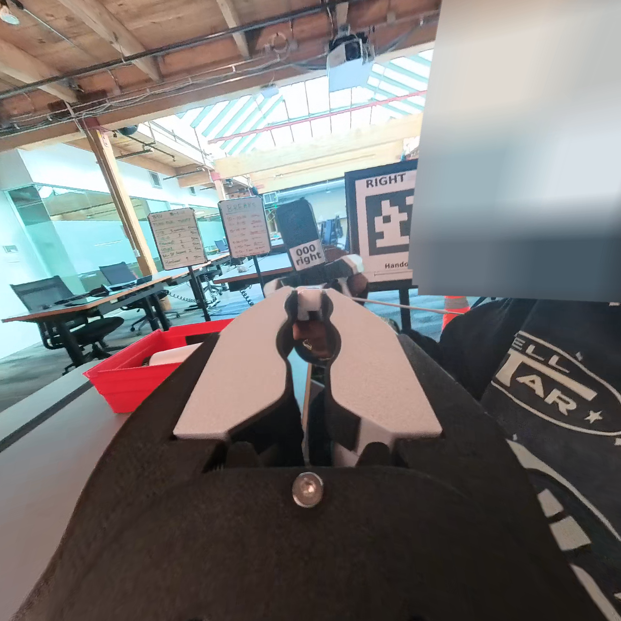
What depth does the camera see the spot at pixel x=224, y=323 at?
The depth is 0.650 m.
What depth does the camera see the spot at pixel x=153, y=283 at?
The depth is 2.820 m.
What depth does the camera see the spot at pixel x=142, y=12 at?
The depth is 2.789 m.
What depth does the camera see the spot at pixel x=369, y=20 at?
The depth is 3.195 m.
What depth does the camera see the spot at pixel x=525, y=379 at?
The depth is 0.261 m.
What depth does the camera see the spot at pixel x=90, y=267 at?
The depth is 4.904 m.
